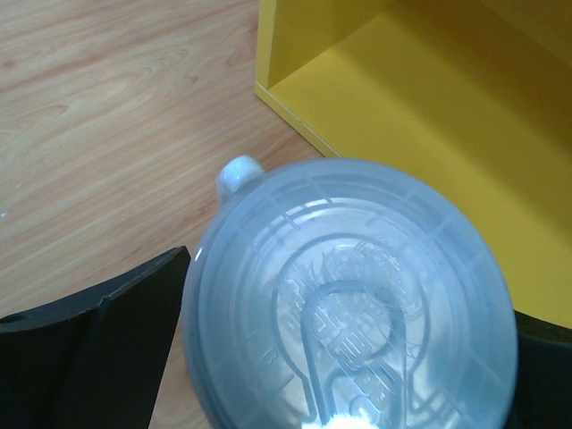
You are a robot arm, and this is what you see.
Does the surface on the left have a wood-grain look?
Yes, it does.
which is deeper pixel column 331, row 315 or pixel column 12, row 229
pixel column 12, row 229
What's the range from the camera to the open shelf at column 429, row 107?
25.7 cm
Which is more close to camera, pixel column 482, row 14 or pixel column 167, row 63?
pixel column 167, row 63
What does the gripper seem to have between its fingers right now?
It seems to be holding a round, translucent, pale bluish plastic object.
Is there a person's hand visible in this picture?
No, there isn't.
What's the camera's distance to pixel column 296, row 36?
22.0 cm
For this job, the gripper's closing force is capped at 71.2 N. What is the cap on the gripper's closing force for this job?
71.2 N
